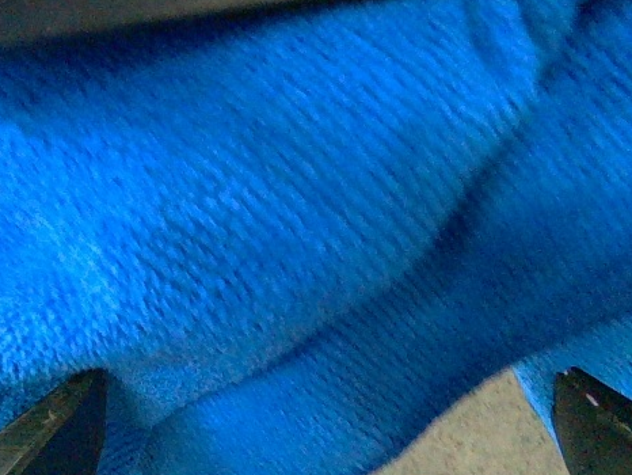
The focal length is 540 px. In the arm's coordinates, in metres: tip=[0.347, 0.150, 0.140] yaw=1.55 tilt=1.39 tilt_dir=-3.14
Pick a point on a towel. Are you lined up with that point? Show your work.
Towel: pixel (303, 220)
Spot straight below the gripper: (316, 381)
Error right in the image: about 0.001 m
Error up in the image: about -0.007 m (measured parallel to the ground, though from here the point appears above the landing spot)
Image right, in the arm's axes = (cos(yaw), sin(yaw)) = (cos(1.55), sin(1.55)) = (0.021, 1.000)
Image up, in the arm's axes = (-sin(yaw), cos(yaw)) = (-1.000, 0.021)
Move = error right * image right + error up * image up = 0.001 * (0.021, 1.000) + (-0.007) * (-1.000, 0.021) = (0.007, 0.001) m
Goal = tip + move = (0.347, 0.150) + (0.007, 0.001) = (0.354, 0.151) m
Distance to move = sqrt(0.007^2 + 0.001^2) = 0.007 m
Lined up (within 0.02 m)? 0.007 < 0.02, so yes
